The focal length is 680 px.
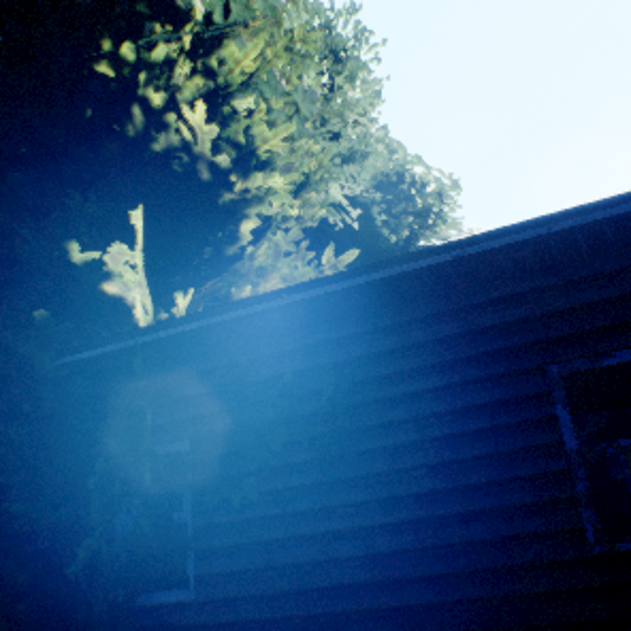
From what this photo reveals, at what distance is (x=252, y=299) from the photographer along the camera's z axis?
6.36m

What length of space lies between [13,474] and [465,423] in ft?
15.0

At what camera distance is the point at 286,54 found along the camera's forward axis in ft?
38.1

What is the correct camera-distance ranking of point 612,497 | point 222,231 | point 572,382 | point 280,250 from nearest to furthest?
point 280,250 < point 222,231 < point 572,382 < point 612,497

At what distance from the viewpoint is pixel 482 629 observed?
612 cm

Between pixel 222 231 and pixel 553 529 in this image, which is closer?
pixel 553 529

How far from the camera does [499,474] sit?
6317mm

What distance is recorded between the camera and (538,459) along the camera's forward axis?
6.19m

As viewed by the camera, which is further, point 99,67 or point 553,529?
point 99,67

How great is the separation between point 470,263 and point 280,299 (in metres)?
1.77

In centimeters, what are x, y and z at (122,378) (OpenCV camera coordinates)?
(-233, 73, 852)

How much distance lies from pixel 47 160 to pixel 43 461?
12.6 ft

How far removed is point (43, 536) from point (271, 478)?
108 inches

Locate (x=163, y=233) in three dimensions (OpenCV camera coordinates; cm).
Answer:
(-205, -113, 921)

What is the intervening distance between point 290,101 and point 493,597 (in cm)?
853

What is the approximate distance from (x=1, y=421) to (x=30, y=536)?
2048mm

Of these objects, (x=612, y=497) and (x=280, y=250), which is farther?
(x=612, y=497)

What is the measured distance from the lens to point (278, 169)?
10.3m

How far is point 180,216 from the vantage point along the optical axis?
940cm

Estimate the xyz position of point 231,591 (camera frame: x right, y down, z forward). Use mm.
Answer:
(-836, 2745, 7251)

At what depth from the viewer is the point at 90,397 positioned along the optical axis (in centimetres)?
867

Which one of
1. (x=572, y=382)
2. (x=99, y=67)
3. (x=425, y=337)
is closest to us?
(x=425, y=337)

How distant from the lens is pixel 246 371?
23.4ft
